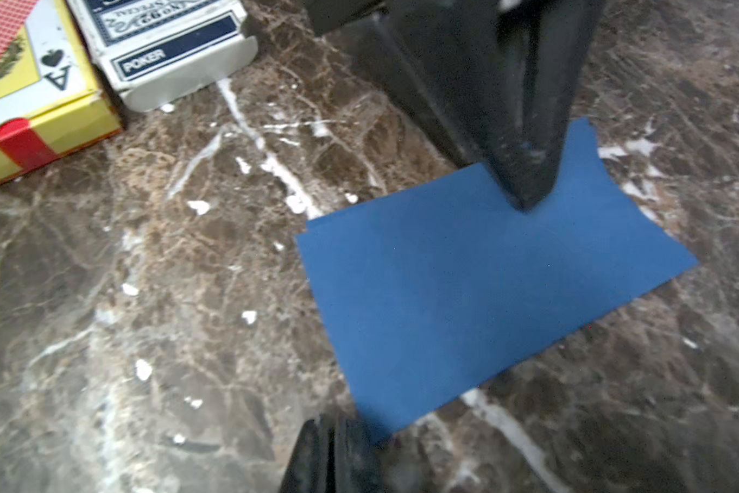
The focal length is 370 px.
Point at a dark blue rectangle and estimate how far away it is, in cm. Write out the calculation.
Pixel: (170, 50)
Edges: (119, 71), (236, 22)
Apparent span = sqrt((236 - 119)^2 + (71 - 22)^2) = 127 px
True span ≈ 5.2 cm
Depth = focal length * true span / apparent span = 370 * 5.2 / 127 = 15.1 cm
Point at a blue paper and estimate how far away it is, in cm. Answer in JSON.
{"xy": [453, 281], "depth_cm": 12.1}
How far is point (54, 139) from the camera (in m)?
0.142
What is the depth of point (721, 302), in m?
0.116
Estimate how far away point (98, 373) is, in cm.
11.0
